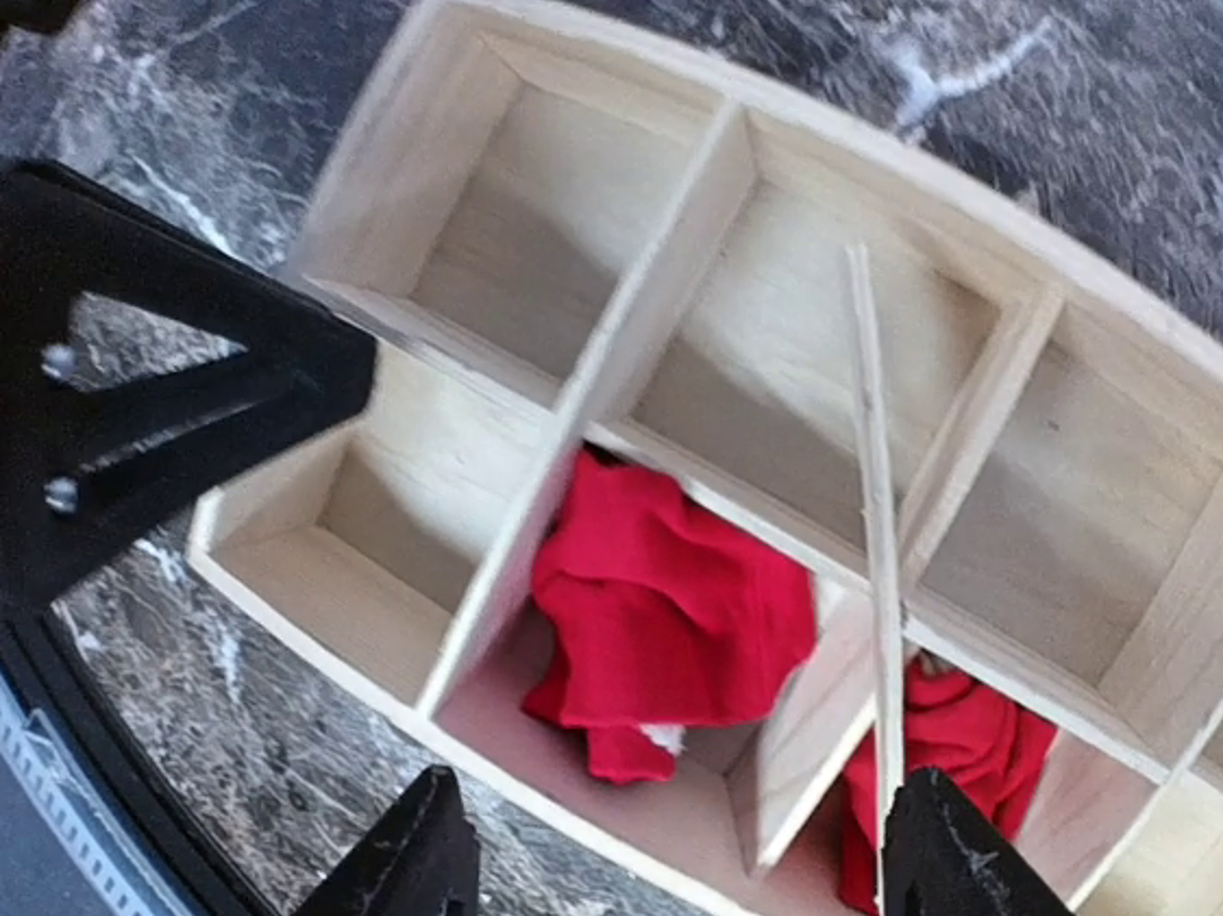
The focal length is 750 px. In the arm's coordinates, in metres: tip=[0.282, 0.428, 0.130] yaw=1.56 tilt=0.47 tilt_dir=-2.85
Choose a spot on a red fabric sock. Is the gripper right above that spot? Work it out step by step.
Red fabric sock: pixel (684, 623)
Where the gripper would land: (749, 584)
Gap right in the picture ≈ -0.014 m
Gap up in the picture ≈ -0.008 m
Picture right, in the arm's axes = (cos(yaw), sin(yaw)) = (cos(1.56), sin(1.56)) = (0.011, 1.000)
Picture up, in the arm's axes = (-sin(yaw), cos(yaw)) = (-1.000, 0.011)
Move = gap right × picture right + gap up × picture up = -0.014 × (0.011, 1.000) + (-0.008) × (-1.000, 0.011) = (0.008, -0.014) m
New position = tip + move = (0.282, 0.428) + (0.008, -0.014) = (0.290, 0.414) m
Distance to move = √(0.008² + (-0.014)²) = 0.016 m
Lined up (within 0.02 m)? 0.016 < 0.02, so yes
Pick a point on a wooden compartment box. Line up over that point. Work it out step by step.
Wooden compartment box: pixel (597, 236)
Where the gripper would land: (749, 584)
Gap right in the picture ≈ -0.042 m
Gap up in the picture ≈ 0.088 m
Picture right, in the arm's axes = (cos(yaw), sin(yaw)) = (cos(1.56), sin(1.56)) = (0.011, 1.000)
Picture up, in the arm's axes = (-sin(yaw), cos(yaw)) = (-1.000, 0.011)
Move = gap right × picture right + gap up × picture up = -0.042 × (0.011, 1.000) + 0.088 × (-1.000, 0.011) = (-0.088, -0.041) m
New position = tip + move = (0.282, 0.428) + (-0.088, -0.041) = (0.194, 0.387) m
Distance to move = √((-0.088)² + (-0.041)²) = 0.097 m
Already lined up (within 0.02 m)? 0.097 ≥ 0.02, so no
